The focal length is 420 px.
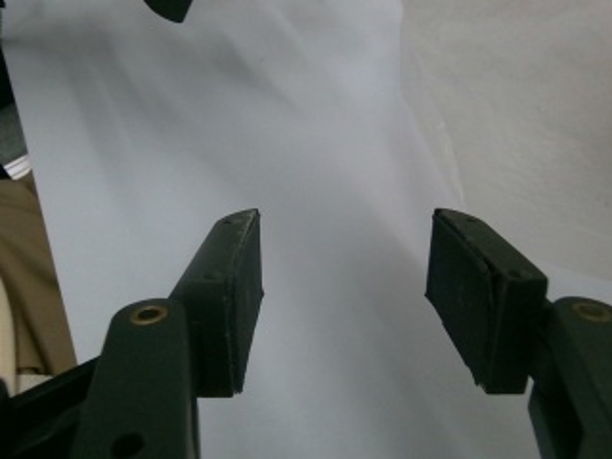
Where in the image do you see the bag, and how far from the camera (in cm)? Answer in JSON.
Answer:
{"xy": [590, 125], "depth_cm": 18.4}

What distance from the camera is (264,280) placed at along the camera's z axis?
7.04 inches

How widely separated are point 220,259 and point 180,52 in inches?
9.23

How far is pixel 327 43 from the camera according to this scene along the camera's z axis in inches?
9.82

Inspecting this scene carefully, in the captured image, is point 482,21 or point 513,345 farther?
point 482,21

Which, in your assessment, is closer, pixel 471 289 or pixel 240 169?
pixel 471 289

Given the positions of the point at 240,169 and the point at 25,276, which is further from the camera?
the point at 25,276

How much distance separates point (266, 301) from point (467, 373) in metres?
0.08

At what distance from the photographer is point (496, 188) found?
17.9 centimetres

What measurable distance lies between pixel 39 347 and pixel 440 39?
0.27 m

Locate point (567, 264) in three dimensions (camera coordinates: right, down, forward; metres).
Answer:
(0.101, 0.014, 0.156)

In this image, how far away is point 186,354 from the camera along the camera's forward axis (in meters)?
0.06

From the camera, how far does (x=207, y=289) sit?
0.238ft

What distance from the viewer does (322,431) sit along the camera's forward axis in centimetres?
14.5

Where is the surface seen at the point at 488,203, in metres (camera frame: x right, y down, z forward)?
(0.079, -0.011, 0.176)

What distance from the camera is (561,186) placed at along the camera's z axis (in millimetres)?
172

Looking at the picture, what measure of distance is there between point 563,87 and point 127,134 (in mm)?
233

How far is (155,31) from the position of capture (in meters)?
0.29
